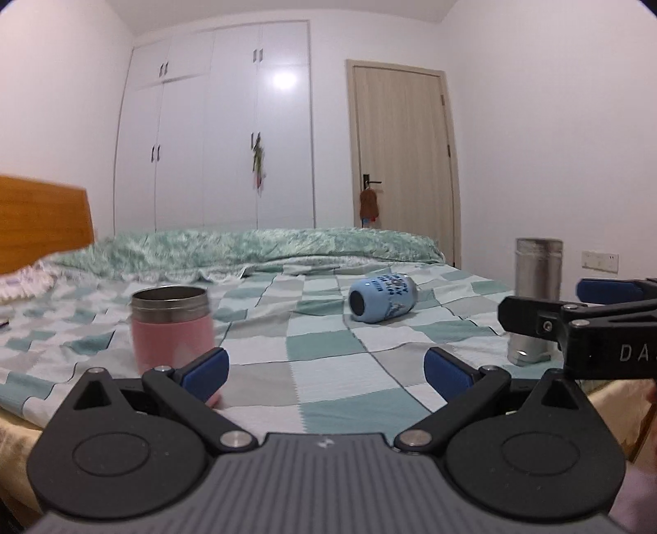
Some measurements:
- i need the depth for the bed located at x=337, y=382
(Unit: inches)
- 12.1 in
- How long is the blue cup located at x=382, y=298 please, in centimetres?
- 13.0 cm
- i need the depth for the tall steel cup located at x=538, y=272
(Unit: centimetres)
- 28.2 cm
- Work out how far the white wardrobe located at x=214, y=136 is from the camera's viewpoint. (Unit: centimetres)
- 207.9 cm
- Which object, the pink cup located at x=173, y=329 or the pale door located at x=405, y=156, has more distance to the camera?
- the pale door
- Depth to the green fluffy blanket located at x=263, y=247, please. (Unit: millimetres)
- 1137 mm
